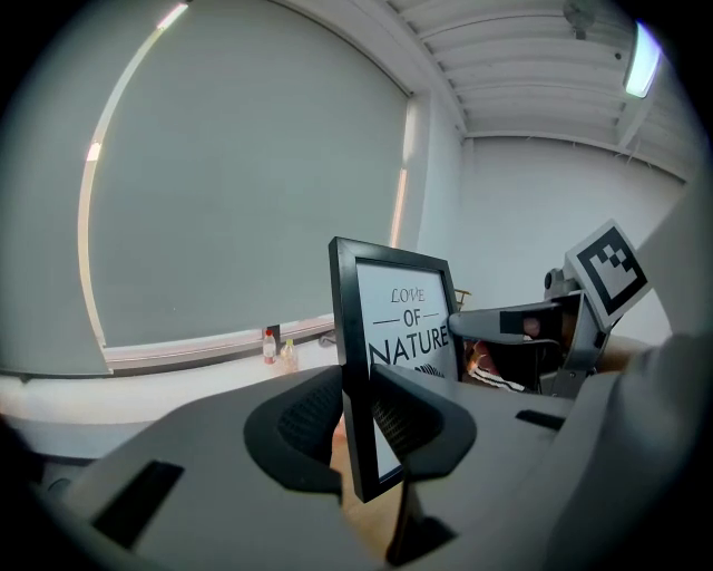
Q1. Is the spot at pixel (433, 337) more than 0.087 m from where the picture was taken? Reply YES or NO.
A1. YES

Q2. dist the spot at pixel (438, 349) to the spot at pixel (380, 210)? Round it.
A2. 1.32 m

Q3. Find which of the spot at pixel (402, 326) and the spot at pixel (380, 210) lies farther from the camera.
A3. The spot at pixel (380, 210)

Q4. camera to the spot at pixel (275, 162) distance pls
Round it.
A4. 0.68 m

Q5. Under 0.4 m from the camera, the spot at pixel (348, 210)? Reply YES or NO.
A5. NO

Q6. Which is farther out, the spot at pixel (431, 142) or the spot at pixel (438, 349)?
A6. The spot at pixel (431, 142)

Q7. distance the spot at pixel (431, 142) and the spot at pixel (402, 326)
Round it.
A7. 1.81 m

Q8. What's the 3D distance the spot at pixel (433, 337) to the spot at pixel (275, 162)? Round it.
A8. 0.97 m

